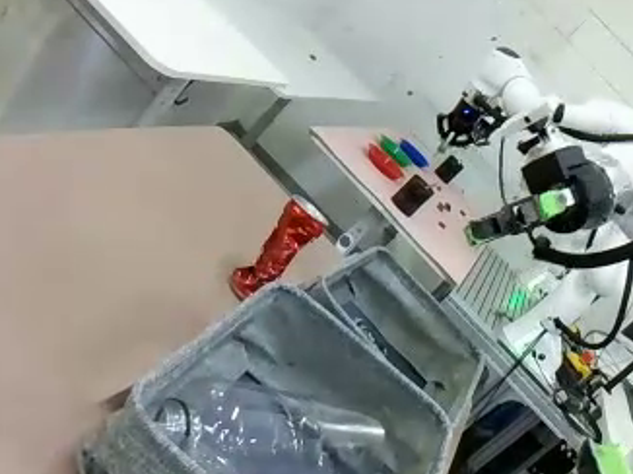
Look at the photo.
Operator: am i right that the spot at pixel x=101, y=8 is further from camera than the spot at pixel x=404, y=119
Options: No | Yes
Robot: No
Operator: From the viewpoint of this shot, is the spot at pixel x=14, y=53 under 350cm away?
Options: No | Yes
Robot: Yes
Operator: Say the depth of the spot at pixel x=218, y=428.
Options: 31.1cm | 57.1cm
Robot: 57.1cm
Operator: How far off is the spot at pixel x=14, y=53 from the spot at pixel x=447, y=234?
Options: 142.8cm | 91.5cm
Robot: 142.8cm
Operator: What depth would a depth sensor at the camera report for the spot at pixel x=12, y=311?
Options: 88.9cm | 51.4cm | 29.8cm | 17.2cm
Robot: 51.4cm
